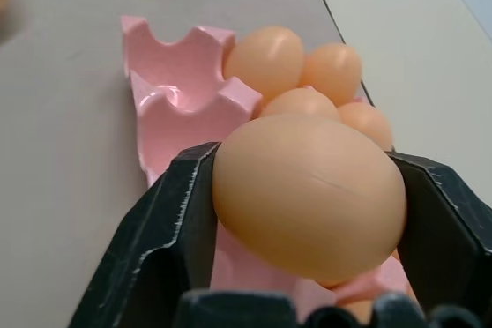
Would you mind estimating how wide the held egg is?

47 millimeters

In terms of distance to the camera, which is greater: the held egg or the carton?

the carton

